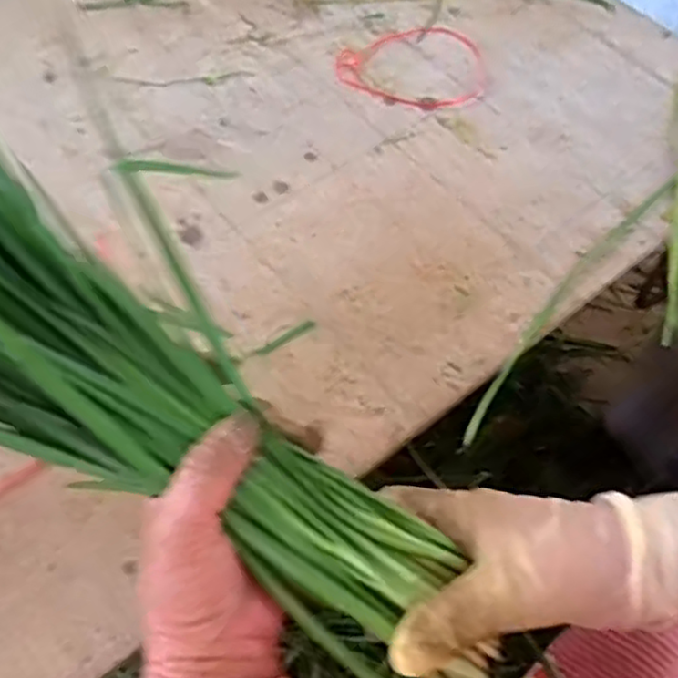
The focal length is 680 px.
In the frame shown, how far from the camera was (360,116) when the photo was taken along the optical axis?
579mm

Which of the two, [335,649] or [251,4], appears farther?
[251,4]

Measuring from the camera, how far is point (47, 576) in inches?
15.01

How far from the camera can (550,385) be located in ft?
2.77

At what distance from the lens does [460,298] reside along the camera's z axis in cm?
48.7

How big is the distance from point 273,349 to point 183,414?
0.612ft

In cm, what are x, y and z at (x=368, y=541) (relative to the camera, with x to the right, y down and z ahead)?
(1.3, 8.6, 28.8)

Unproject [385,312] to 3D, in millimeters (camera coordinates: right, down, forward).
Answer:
(33, -19, 483)

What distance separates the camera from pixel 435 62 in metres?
0.62

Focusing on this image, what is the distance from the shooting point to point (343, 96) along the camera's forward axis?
590 millimetres

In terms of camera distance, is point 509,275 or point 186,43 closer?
point 509,275

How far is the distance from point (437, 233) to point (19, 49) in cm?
40.3

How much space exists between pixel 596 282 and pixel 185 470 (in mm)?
356

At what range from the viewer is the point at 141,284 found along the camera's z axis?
0.49 m

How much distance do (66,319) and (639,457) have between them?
0.73m

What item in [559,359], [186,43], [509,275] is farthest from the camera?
[559,359]

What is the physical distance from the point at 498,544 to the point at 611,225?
1.071 feet

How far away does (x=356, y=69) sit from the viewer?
604 mm

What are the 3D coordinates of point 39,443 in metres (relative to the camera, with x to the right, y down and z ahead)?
(-0.118, 0.041, 0.269)

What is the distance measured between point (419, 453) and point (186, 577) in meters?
0.52

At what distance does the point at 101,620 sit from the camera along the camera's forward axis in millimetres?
370

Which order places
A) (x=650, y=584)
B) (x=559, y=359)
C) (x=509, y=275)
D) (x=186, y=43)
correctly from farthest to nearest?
(x=559, y=359)
(x=186, y=43)
(x=509, y=275)
(x=650, y=584)

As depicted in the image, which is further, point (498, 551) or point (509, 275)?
point (509, 275)
